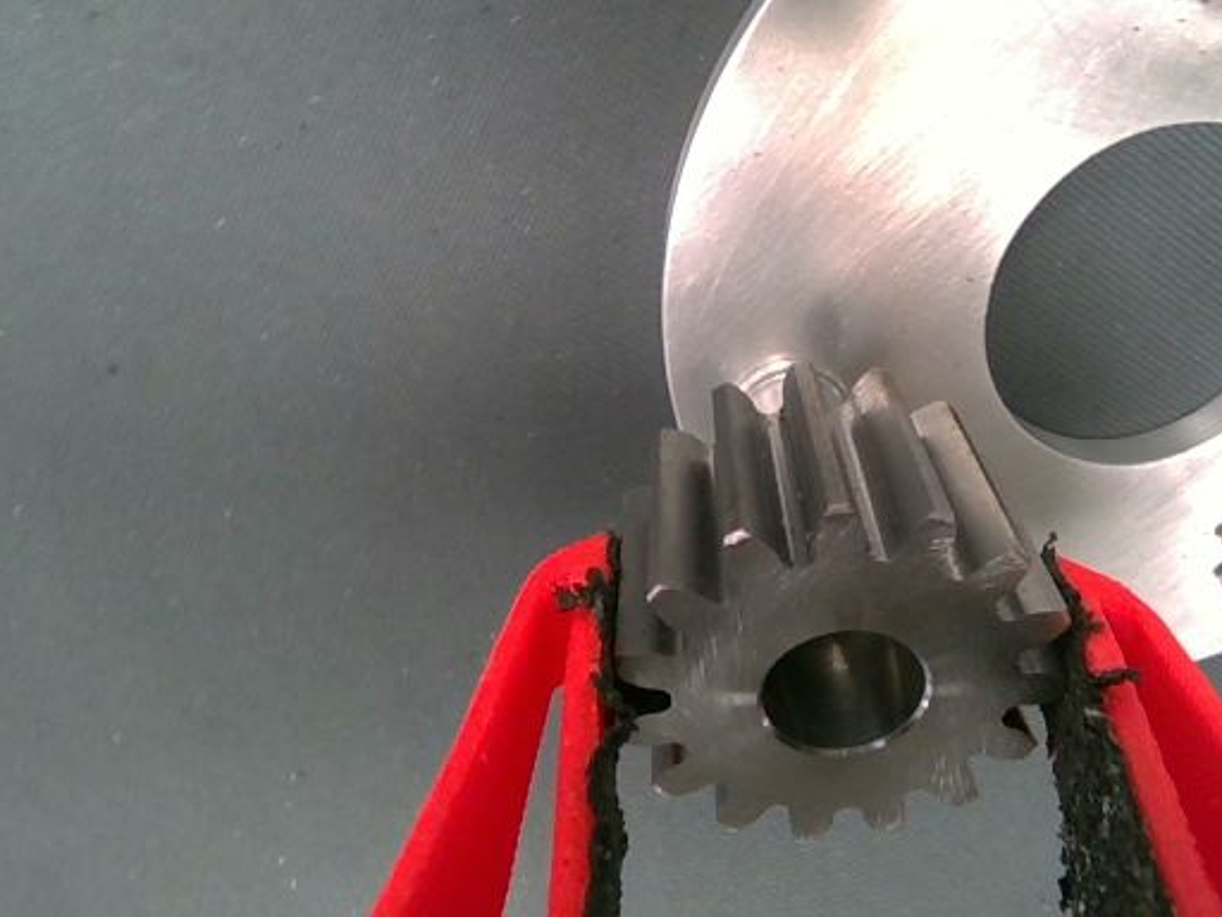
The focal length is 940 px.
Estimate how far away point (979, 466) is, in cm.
8.9
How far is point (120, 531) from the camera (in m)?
0.14
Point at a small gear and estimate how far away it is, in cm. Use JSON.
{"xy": [838, 607], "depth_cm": 7.9}
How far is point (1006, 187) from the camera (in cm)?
11.8
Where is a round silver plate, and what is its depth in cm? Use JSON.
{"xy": [991, 15], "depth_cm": 10.8}
